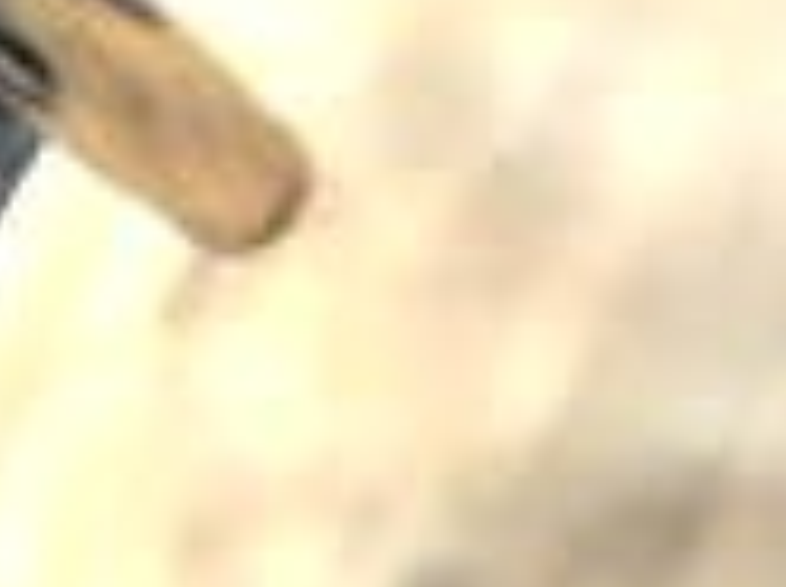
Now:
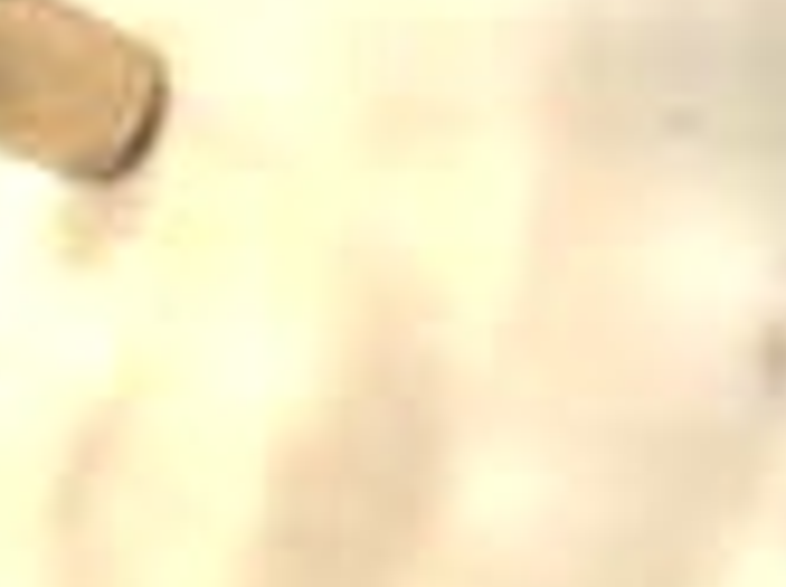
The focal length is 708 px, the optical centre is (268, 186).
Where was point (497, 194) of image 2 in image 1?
[612, 364]
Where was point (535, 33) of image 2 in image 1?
[672, 224]
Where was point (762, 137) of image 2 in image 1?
out of view
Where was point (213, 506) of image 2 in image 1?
out of view
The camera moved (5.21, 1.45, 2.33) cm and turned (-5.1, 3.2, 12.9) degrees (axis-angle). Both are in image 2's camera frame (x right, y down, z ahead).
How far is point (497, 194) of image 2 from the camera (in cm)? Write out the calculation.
Match in image 1: (612, 364)
Lens distortion: too large to triangulate
Estimated depth ≈ 27.1 cm
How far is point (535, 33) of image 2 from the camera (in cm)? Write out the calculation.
Match in image 1: (672, 224)
Lens distortion: too large to triangulate
Estimated depth ≈ 28.0 cm
